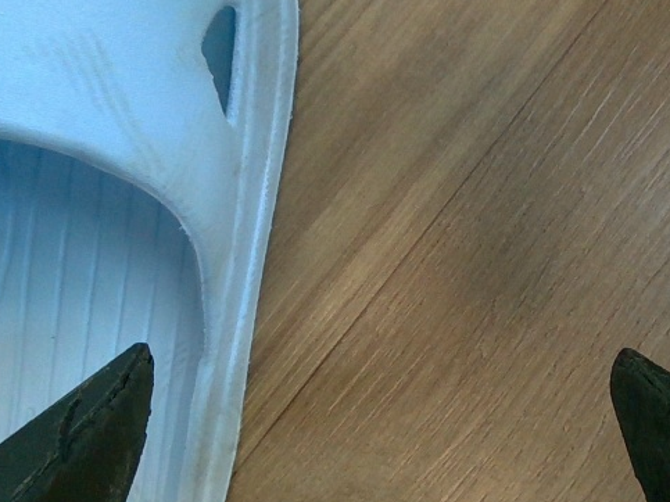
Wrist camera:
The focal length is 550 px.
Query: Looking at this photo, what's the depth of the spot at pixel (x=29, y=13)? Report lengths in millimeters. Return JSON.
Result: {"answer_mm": 97}
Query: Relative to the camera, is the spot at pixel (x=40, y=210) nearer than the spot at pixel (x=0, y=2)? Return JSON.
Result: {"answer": false}
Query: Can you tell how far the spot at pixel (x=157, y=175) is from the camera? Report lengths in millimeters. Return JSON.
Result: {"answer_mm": 104}
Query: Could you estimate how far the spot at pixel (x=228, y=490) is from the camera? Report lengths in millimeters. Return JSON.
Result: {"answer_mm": 158}
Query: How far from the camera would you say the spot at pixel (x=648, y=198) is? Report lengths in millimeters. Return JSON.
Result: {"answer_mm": 151}
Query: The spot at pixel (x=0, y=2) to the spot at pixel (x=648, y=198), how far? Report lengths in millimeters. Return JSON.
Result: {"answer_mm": 158}
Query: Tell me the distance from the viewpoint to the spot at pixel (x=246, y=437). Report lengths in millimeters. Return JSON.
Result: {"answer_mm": 158}
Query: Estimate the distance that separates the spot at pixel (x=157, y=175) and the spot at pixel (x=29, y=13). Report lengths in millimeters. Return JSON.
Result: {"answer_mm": 36}
